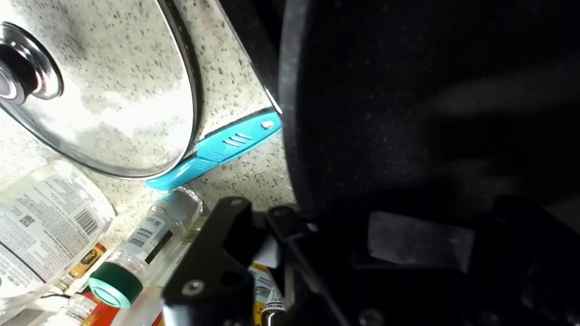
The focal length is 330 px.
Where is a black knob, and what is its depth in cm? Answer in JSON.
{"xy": [19, 84], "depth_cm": 23.5}
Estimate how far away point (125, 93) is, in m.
0.284
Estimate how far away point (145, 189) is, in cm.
36.7
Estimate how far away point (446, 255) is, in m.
0.122
